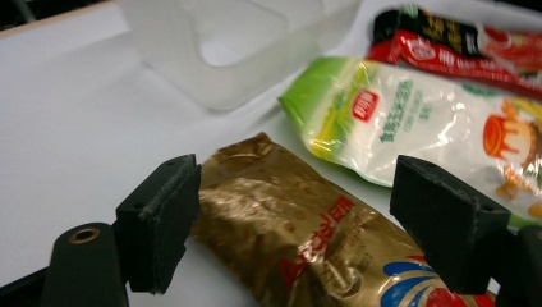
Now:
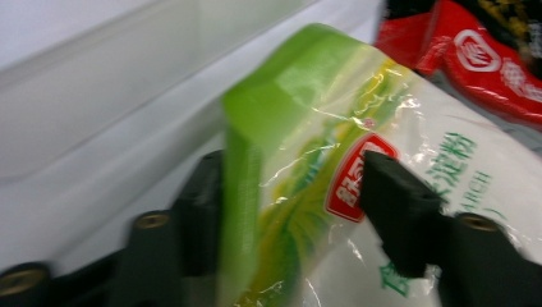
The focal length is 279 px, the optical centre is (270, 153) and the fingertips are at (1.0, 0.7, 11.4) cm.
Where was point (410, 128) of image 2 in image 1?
[382, 84]
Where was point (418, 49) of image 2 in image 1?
[388, 53]
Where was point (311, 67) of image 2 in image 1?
[324, 72]
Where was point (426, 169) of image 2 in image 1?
[392, 97]
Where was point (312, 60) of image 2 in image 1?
[323, 70]
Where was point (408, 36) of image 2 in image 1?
[383, 50]
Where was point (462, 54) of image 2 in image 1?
[413, 52]
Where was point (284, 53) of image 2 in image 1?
[309, 70]
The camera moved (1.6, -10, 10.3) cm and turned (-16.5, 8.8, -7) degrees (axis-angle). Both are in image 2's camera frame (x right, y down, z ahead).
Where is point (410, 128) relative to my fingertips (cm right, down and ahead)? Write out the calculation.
Match in image 1: (382, 84)
Lens distortion: small
Corrected for the turn = (382, 84) rotated by (16.5, -8.8, 7) degrees = (357, 9)
Parallax in y = 9 - 128 = -119 px
Pixels from centre = 9 - 153 = -144 px
Depth = (focal length × move down - pixels from centre × move ahead) / parallax = (279 × (-10) - (-144) × 10.3) / (-119) = (-2790 - (-1483.2)) / (-119) = -1306.8 / (-119) = 11.0 cm
Right of the camera = (x - centre x) × depth / focal length = (410 - 270) × 11.0 / 279 = 5.5 cm
Down from the camera = (y - centre y) × depth / focal length = (128 - 153) × 11.0 / 279 = -1.0 cm
From the fingertips = (right, down, depth) - fingertips = (5.5, -1.0, 11.0) - (1.0, 0.7, 11.4) = (4.5, -1.7, -0.4) cm
Would closing now pinch that exact spot? maybe
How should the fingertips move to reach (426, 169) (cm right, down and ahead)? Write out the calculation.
Match in image 1: (392, 97)
Lens distortion: small
Corrected for the turn = (392, 97) rotated by (16.5, -8.8, 7) degrees = (364, 26)
Parallax in y = 26 - 169 = -143 px
Pixels from centre = 26 - 153 = -127 px
Depth = (focal length × move down - pixels from centre × move ahead) / parallax = (279 × (-10) - (-127) × 10.3) / (-143) = (-2790 - (-1308.1)) / (-143) = -1481.9 / (-143) = 10.4 cm
Right of the camera = (x - centre x) × depth / focal length = (426 - 270) × 10.4 / 279 = 5.8 cm
Down from the camera = (y - centre y) × depth / focal length = (169 - 153) × 10.4 / 279 = 0.6 cm
From the fingertips = (right, down, depth) - fingertips = (5.8, 0.6, 10.4) - (1.0, 0.7, 11.4) = (4.8, -0.1, -1.0) cm
Would closing now pinch that exact spot? maybe
